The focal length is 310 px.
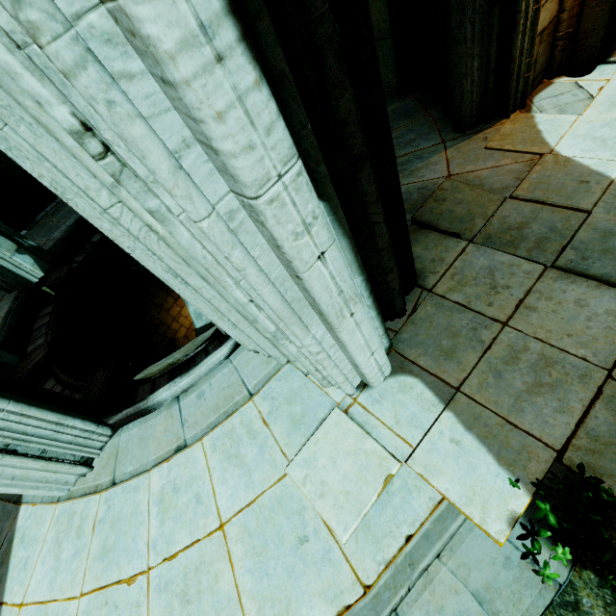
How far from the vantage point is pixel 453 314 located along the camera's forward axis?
10.5ft

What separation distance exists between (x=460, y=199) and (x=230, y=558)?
4.59 m

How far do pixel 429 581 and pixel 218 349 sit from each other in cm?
315

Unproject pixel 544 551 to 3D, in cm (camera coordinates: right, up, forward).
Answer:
(159, -165, 208)

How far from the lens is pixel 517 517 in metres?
2.20

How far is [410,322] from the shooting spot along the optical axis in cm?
334

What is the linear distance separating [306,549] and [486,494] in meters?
1.52

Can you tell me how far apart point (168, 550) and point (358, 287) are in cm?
315

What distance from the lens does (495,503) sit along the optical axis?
7.48 feet

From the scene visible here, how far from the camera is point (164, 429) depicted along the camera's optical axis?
383 cm

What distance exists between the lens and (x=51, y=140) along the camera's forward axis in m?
1.56

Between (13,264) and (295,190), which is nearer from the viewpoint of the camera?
(295,190)

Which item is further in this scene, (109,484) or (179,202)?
(109,484)

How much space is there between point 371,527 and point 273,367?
1861 millimetres

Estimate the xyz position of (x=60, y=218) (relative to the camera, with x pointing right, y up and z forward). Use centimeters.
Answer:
(-805, 292, 1000)

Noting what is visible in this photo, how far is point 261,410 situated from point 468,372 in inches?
85.5

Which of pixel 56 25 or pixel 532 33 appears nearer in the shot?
pixel 56 25

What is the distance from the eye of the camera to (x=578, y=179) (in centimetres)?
345

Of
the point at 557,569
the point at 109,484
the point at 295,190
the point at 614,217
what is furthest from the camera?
the point at 109,484

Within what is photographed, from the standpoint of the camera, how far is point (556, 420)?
240 centimetres

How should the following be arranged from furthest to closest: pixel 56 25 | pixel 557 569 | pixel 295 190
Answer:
pixel 557 569 → pixel 295 190 → pixel 56 25

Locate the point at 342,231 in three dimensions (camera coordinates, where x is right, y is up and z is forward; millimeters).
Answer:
(215, 481, 1937)

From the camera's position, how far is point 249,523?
113 inches
